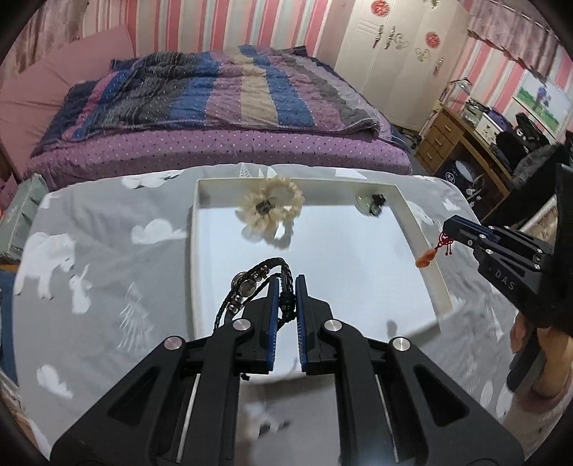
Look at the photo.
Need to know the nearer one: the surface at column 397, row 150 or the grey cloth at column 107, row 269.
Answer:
the grey cloth at column 107, row 269
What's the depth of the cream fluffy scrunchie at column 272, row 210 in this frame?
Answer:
about 27.2 cm
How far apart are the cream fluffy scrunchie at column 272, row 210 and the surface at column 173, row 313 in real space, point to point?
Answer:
about 16.8 cm
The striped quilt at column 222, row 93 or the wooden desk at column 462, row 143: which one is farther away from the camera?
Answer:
the wooden desk
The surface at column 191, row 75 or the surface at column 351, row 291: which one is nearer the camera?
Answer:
the surface at column 351, row 291
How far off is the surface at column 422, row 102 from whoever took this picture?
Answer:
about 207.1 cm
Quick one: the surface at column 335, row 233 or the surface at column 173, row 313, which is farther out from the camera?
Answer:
the surface at column 335, row 233
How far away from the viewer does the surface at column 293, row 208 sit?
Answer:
about 27.0 cm
